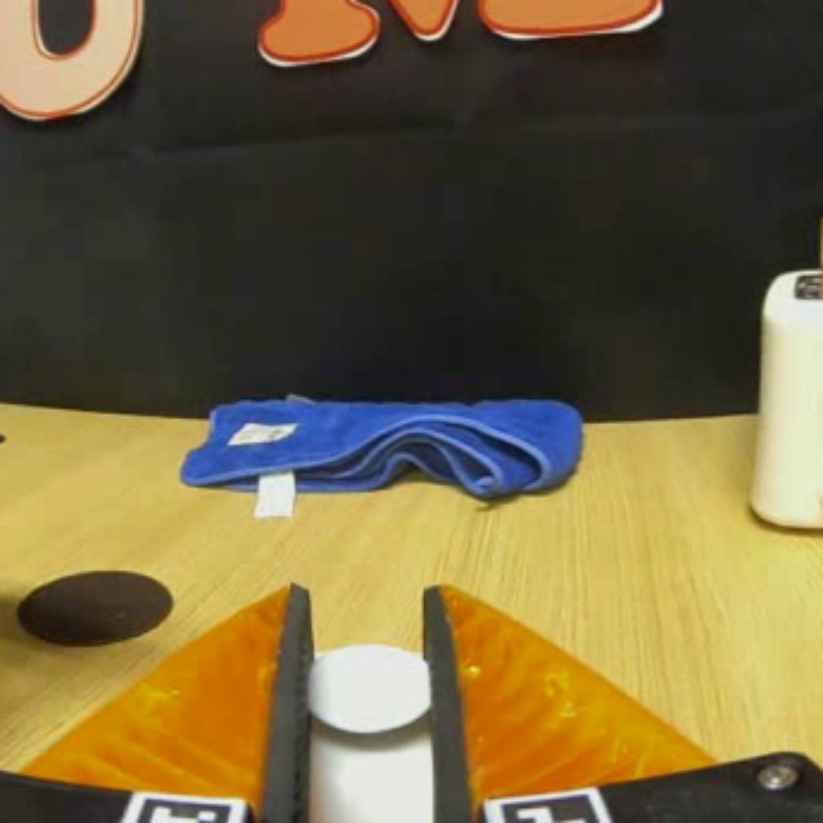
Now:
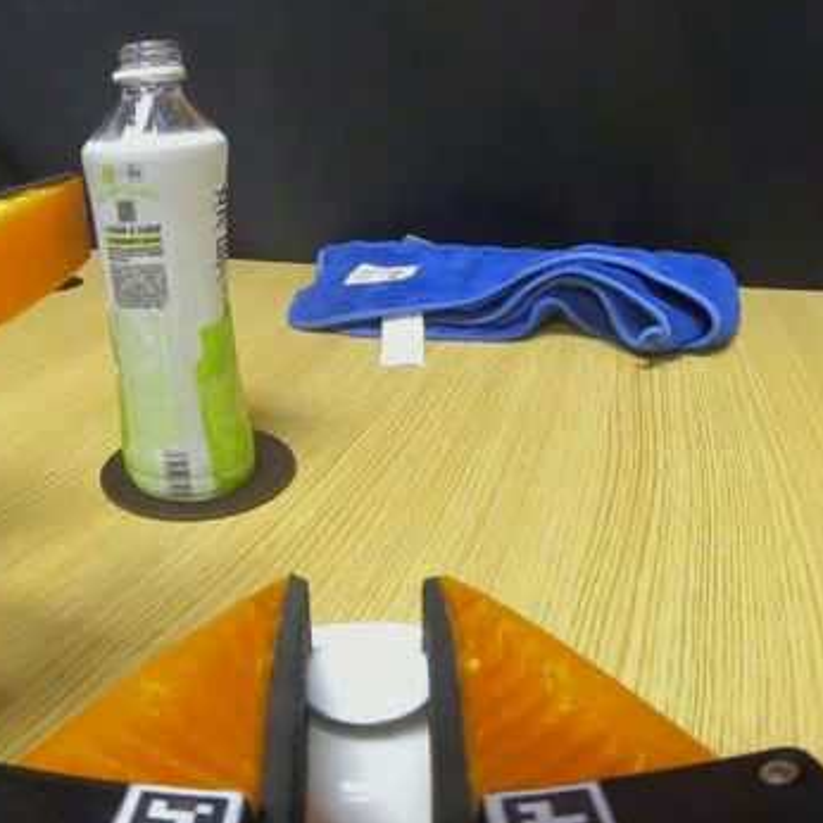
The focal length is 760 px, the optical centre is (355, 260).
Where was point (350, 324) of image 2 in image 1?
[232, 481]
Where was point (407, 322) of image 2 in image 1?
[281, 478]
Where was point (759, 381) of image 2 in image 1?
[584, 516]
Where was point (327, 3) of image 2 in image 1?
[204, 185]
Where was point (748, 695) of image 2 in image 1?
hidden
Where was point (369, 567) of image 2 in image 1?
hidden
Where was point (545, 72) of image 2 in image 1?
[397, 244]
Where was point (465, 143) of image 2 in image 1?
[331, 310]
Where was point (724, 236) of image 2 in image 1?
[569, 380]
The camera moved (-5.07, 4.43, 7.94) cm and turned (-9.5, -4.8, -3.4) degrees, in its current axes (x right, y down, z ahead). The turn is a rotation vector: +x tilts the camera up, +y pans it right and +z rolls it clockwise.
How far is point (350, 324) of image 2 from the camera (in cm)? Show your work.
In image 1: (232, 481)
Lens distortion: too large to triangulate
Depth by eye: about 52.6 cm
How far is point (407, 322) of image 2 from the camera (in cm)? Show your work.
In image 1: (281, 478)
Lens distortion: too large to triangulate
Depth by eye: about 51.3 cm
